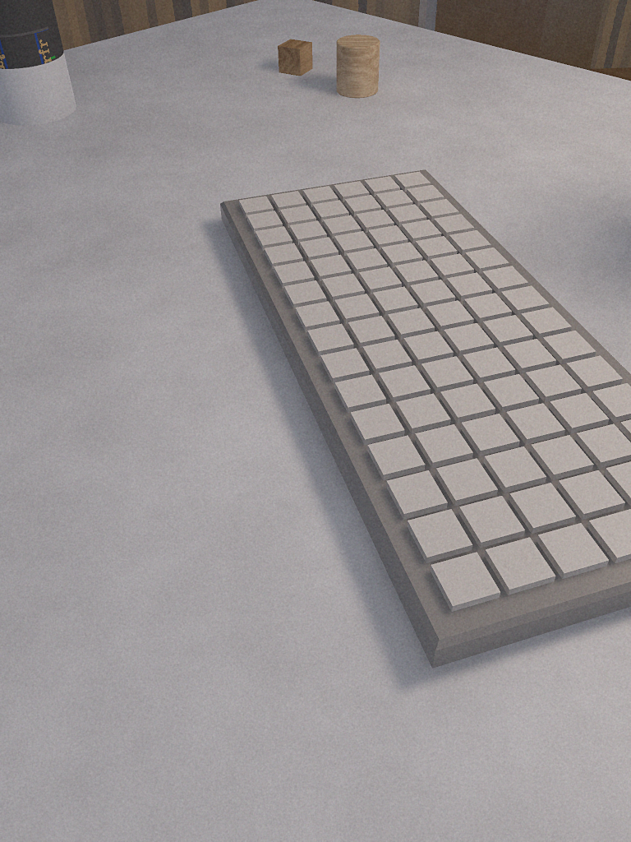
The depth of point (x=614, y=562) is 0.238 m.
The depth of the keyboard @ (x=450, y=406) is 0.290 m.
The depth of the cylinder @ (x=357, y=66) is 0.568 m.
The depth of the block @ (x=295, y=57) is 0.617 m.
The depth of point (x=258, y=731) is 0.214 m.
